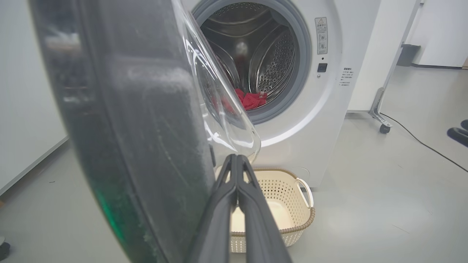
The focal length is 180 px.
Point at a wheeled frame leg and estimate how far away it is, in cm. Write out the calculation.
Location: (385, 126)
Opposite edges: (375, 96), (383, 133)
Span in pixels = sqrt((383 - 375)^2 + (133 - 96)^2) = 38 px
True span: about 22.9 cm
Distance = focal length * true span / span in pixels = 180 * 22.9 / 38 = 108.5 cm
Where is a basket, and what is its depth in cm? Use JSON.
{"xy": [293, 212], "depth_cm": 54.9}
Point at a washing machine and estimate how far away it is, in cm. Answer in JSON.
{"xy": [312, 58], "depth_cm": 43.1}
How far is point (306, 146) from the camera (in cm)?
54.7
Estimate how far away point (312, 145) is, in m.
0.545
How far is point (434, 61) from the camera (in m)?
2.414
